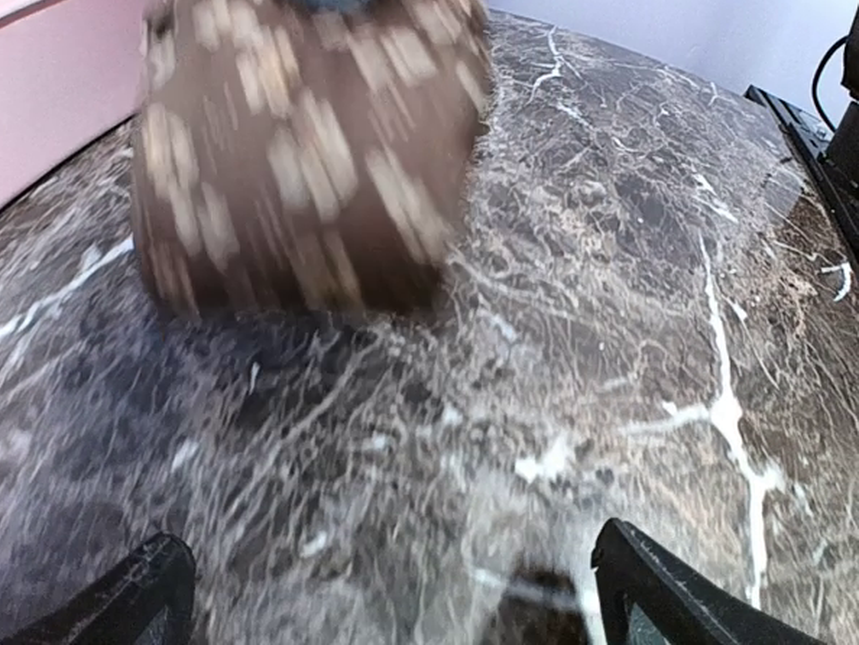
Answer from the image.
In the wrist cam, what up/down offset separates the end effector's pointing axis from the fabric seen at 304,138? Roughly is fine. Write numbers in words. up by eighty-one millimetres
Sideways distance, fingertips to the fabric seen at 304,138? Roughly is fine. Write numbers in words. left by fourteen millimetres
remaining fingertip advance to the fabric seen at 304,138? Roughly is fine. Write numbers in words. eight millimetres
